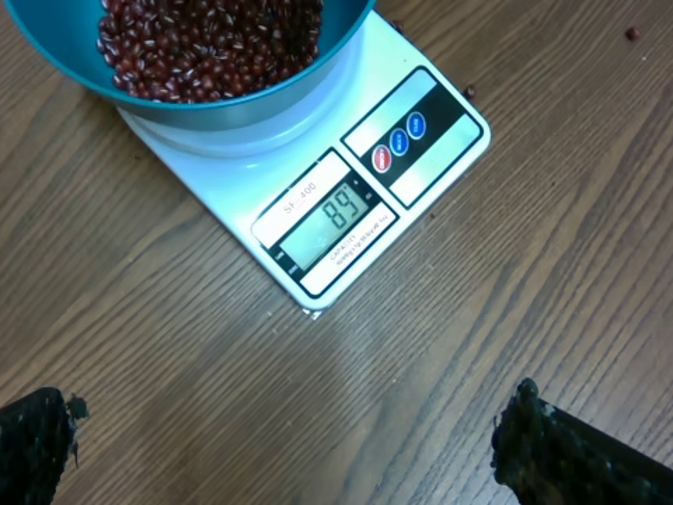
Q: Point column 624, row 460 vs point column 258, row 476, which is nearer the lens? Answer in a sentence.
A: Point column 624, row 460 and point column 258, row 476 differ in depth, and the closer of them is point column 624, row 460.
Q: distance camera point column 156, row 62
Give it in millimetres. Answer in a sentence.
A: The camera's distance to point column 156, row 62 comes out to 222 mm.
Q: Can you measure point column 248, row 326 to point column 554, row 132? Give it in millimetres. Answer in a sentence.
A: Measured point to point, point column 248, row 326 and point column 554, row 132 are 222 mm apart.
Q: Find the distance between point column 624, row 460 and point column 317, row 351. Give it in millimetres. Answer in a sentence.
A: A string stretched from point column 624, row 460 to point column 317, row 351 would measure 199 mm.
Q: Given 200 mm, is point column 317, row 351 nearer the camera than that? Yes or no?
A: No.
Q: What's the camera depth reading for point column 248, row 326? Give it in millimetres. Answer in a sentence.
A: The camera's distance to point column 248, row 326 comes out to 259 mm.
Q: What distance is point column 554, row 132 from the camera at? Give it in millimetres. Answer in a sentence.
A: Point column 554, row 132 is at a depth of 295 mm.
